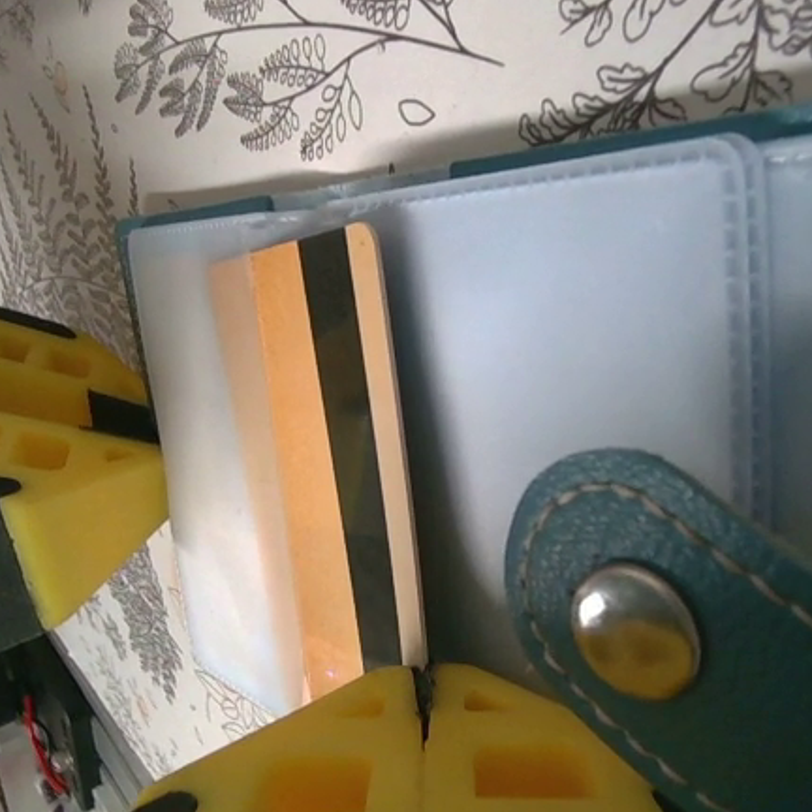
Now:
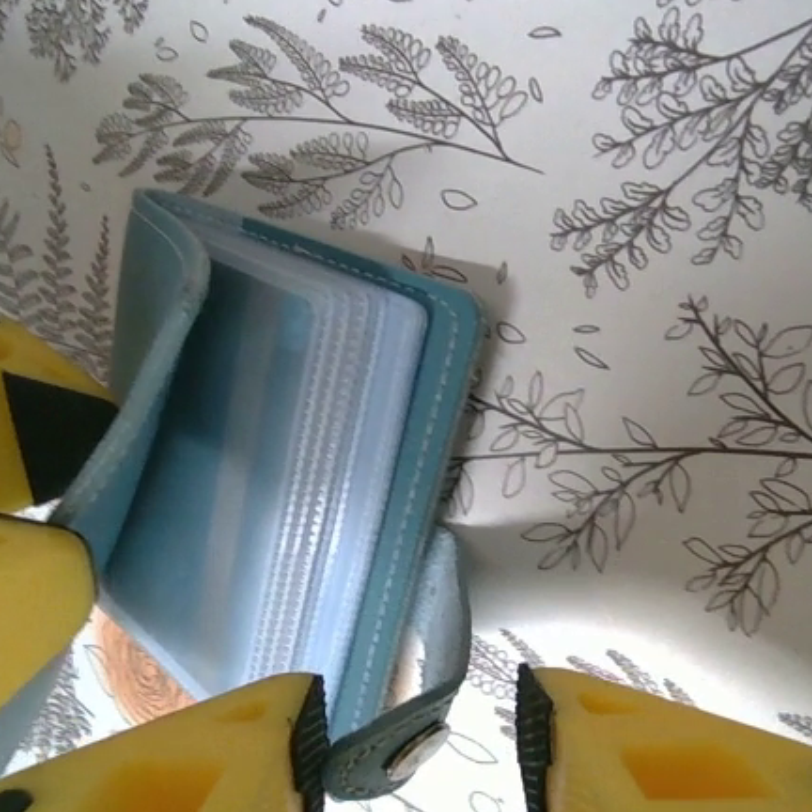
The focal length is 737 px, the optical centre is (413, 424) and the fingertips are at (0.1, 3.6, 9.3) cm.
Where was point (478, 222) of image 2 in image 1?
[437, 138]
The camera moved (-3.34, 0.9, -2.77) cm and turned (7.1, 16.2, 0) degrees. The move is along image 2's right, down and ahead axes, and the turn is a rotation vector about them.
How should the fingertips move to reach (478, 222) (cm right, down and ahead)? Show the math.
Match in image 1: (437, 138)
Lens distortion: small
With the camera's turn undone = (437, 138) rotated by (-7.1, -16.2, 0) degrees = (228, 232)
Disparity in x = 228 - 478 = -250 px
Pixels from centre = 228 - 413 = -185 px
Depth = (focal length · move right - pixels from centre · move ahead) / disparity = (737 · (-3.34) - (-185) · (-2.77)) / (-250) = (-2461.58 - 512.45) / (-250) = -2974.03 / (-250) = 11.9 cm
Right of the camera = (x - centre x) · depth / focal length = (478 - 413) · 11.9 / 737 = 1.0 cm
Down from the camera = (y - centre y) · depth / focal length = (222 - 424) · 11.9 / 737 = -3.3 cm
From the fingertips = (right, down, depth) - fingertips = (1.0, -3.3, 11.9) - (0.1, 3.6, 9.3) = (0.9, -6.9, 2.6) cm
Between the fingers? no
